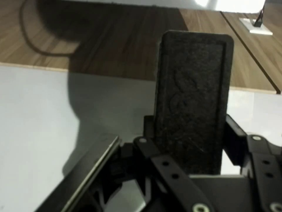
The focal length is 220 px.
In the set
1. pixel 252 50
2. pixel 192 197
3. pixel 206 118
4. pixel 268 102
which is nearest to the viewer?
pixel 192 197

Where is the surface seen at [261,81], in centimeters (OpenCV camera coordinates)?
(26.8, -5.3, 46.9)

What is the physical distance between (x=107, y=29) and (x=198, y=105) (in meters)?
0.591

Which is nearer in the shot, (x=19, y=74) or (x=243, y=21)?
(x=19, y=74)

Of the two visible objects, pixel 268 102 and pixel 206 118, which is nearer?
pixel 206 118

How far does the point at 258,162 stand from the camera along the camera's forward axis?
3.70 inches

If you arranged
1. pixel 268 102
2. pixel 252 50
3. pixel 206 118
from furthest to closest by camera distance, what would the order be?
pixel 252 50, pixel 268 102, pixel 206 118

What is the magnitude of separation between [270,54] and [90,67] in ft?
1.587

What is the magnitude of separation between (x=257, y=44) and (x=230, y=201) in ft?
2.205

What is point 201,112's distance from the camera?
5.73 inches

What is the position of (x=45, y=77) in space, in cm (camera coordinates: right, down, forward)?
(-20.1, -5.9, 46.5)

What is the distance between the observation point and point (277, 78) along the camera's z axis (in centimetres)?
48.1

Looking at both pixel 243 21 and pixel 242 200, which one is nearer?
pixel 242 200

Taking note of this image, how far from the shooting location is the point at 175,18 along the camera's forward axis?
76.8 centimetres

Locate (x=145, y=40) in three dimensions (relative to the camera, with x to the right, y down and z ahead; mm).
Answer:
(12, -189, 620)

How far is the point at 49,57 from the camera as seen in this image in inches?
20.20

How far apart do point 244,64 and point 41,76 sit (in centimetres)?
47.2

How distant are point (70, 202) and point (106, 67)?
438 millimetres

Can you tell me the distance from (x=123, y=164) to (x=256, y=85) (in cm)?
43.6

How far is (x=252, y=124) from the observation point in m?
0.435

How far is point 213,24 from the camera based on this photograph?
73.9cm

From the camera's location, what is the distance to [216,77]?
0.145 m

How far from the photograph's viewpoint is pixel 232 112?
439 millimetres
